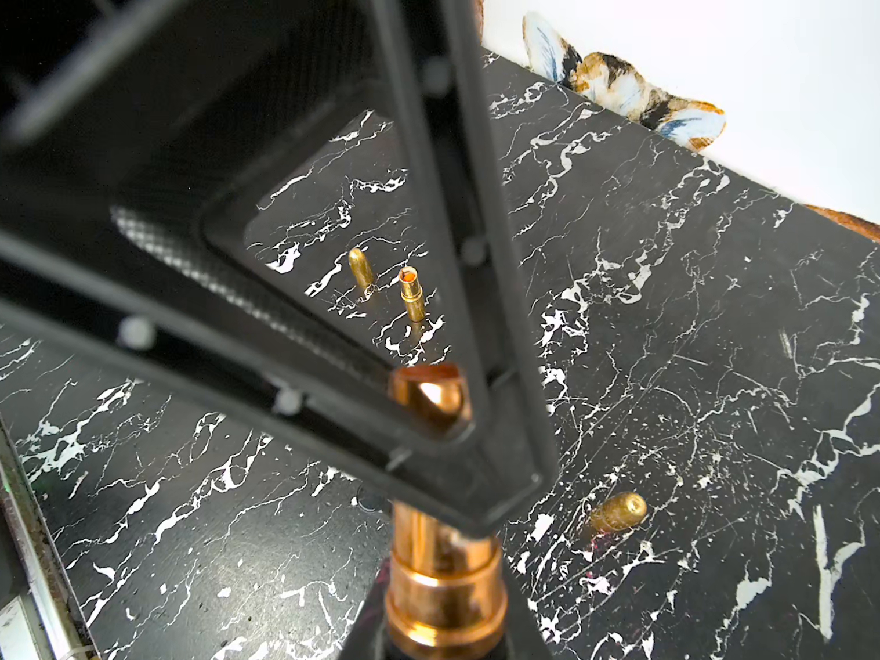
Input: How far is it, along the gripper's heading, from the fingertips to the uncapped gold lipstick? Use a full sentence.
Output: In the gripper's forward direction, the gap from the tips to the uncapped gold lipstick measures 11 inches.
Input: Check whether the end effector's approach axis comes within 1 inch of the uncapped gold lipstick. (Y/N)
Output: N.
